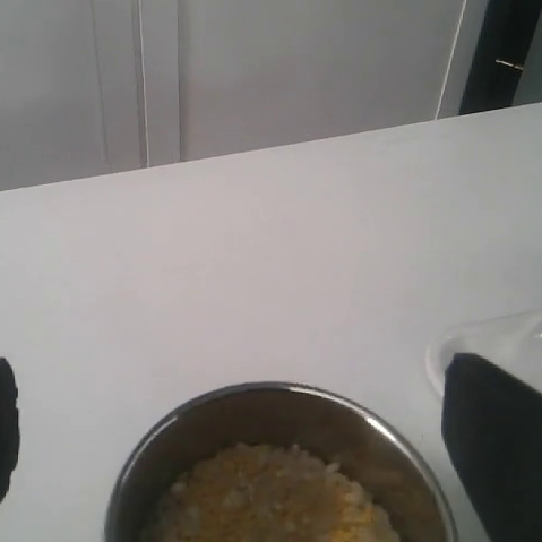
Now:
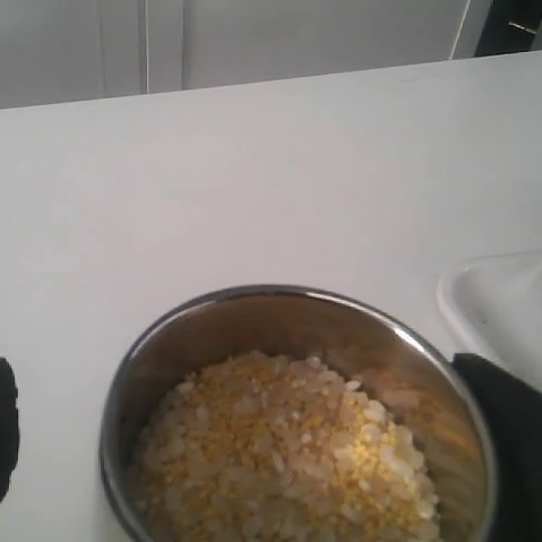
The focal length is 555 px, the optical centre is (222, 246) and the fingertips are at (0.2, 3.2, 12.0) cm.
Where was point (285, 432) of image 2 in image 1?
[271, 523]
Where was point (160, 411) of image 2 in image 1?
[156, 513]
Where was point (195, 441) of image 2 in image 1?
[188, 540]
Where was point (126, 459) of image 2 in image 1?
out of view
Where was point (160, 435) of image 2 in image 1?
[156, 537]
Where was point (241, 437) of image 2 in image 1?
[230, 532]
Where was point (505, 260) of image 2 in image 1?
[491, 325]
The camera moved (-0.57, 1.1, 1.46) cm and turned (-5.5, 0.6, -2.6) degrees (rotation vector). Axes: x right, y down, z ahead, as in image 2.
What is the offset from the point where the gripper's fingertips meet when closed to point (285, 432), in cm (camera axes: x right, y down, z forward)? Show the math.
In image 1: (271, 523)
Lens distortion: small
Without the rotation = (271, 523) rotated by (5.5, -0.6, 2.6) degrees = (252, 461)
Disparity in x = 252 - 285 = -33 px
Pixels from centre = 252 - 222 = 30 px
Depth = (focal length · move right - pixels from centre · move ahead) / disparity = (555 · (-0.57) - 30 · 1.46) / (-33) = (-316.35 - 43.8) / (-33) = -360.15 / (-33) = 10.9 cm
Right of the camera = (x - centre x) · depth / focal length = (285 - 222) · 10.9 / 555 = 1.2 cm
Down from the camera = (y - centre y) · depth / focal length = (432 - 246) · 10.9 / 555 = 3.7 cm
From the fingertips = (right, down, depth) - fingertips = (1.2, 3.7, 10.9) - (0.2, 3.2, 12.0) = (1.0, 0.5, -1.1) cm
Between the fingers? yes
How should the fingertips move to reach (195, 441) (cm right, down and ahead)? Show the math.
In image 1: (188, 540)
Lens distortion: small, but there's too little parallax to triangulate reliably
Depth ≈ 11.0 cm
Right of the camera = (x - centre x) · depth / focal length = (195 - 222) · 11.0 / 555 = -0.5 cm
Down from the camera = (y - centre y) · depth / focal length = (441 - 246) · 11.0 / 555 = 3.9 cm
From the fingertips = (right, down, depth) - fingertips = (-0.5, 3.9, 11.0) - (0.2, 3.2, 12.0) = (-0.7, 0.7, -1.0) cm
Between the fingers? yes
